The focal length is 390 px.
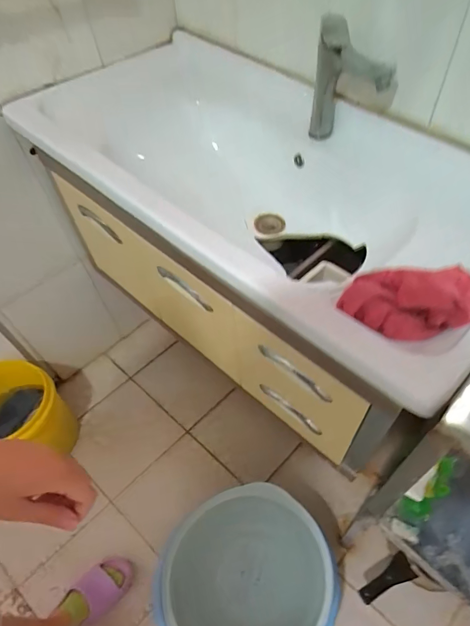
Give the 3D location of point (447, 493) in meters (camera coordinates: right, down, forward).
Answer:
(0.417, 0.354, 0.693)

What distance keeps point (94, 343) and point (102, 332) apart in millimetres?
55

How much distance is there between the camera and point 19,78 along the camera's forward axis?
0.868 metres

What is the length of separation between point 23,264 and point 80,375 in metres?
0.367

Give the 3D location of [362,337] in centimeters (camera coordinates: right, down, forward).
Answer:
(16.6, 3.3, 49.2)

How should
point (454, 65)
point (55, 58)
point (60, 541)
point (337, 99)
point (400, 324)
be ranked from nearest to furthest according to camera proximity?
1. point (400, 324)
2. point (454, 65)
3. point (337, 99)
4. point (55, 58)
5. point (60, 541)

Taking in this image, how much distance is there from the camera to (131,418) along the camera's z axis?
1.259 meters

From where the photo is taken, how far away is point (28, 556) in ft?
3.340

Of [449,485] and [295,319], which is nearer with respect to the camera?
[295,319]

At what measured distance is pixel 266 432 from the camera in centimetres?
116.5

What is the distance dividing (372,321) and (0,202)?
3.287 ft

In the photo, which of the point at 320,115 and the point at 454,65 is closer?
the point at 454,65

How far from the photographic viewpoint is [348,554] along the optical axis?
950mm

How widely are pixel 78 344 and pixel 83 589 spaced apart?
764 mm

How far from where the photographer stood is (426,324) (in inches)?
19.91

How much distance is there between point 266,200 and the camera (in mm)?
1017

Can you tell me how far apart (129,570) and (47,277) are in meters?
0.852

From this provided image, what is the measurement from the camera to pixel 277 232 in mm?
871

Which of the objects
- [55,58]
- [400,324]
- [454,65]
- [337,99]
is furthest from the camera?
[55,58]

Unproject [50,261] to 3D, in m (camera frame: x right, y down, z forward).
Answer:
(-0.522, -0.136, 1.210)

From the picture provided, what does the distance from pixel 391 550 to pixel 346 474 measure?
1.161 feet

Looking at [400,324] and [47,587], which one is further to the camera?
[47,587]

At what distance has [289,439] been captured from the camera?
3.733ft
